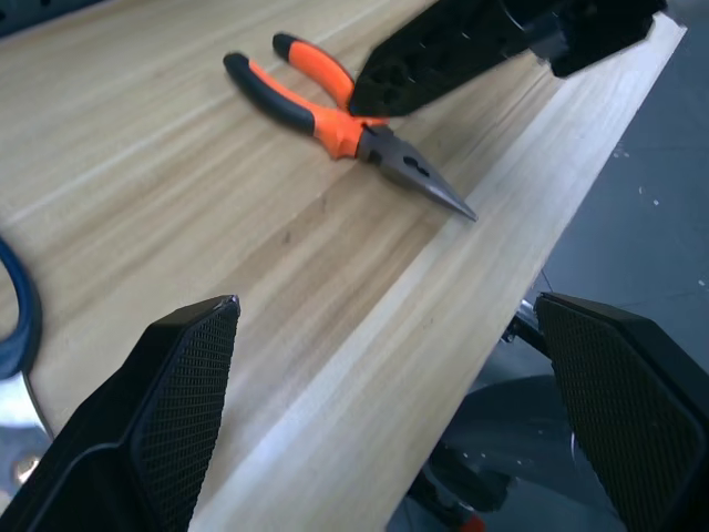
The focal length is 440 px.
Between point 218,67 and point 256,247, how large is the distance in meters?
0.122

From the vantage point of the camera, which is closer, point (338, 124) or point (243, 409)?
point (243, 409)

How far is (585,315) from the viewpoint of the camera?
3.30 inches

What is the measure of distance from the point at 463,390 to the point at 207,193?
0.483ft

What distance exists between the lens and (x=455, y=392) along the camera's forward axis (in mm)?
187

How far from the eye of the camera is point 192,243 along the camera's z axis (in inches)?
7.57

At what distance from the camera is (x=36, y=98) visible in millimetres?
212

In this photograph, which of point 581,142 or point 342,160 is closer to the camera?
point 342,160

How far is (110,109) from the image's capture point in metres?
0.218

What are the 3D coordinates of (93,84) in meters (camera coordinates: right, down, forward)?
(-0.135, -0.095, 0.223)

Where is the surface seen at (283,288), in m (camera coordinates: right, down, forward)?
(-0.031, 0.009, 0.191)

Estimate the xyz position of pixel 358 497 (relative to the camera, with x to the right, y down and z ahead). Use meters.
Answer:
(0.001, 0.084, 0.159)

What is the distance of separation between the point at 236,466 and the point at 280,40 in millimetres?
236

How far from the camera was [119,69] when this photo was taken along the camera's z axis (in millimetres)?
232

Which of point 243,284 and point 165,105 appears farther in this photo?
point 165,105

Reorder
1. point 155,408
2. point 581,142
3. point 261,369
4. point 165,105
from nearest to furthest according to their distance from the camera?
point 155,408 → point 261,369 → point 165,105 → point 581,142

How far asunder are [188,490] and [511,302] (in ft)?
0.584

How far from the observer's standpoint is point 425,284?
20.8 cm

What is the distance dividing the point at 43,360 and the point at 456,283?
6.87 inches

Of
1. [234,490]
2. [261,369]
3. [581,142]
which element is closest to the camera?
[234,490]

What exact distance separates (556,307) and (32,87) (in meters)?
0.257

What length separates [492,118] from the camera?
0.920 feet

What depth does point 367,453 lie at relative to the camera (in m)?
0.167
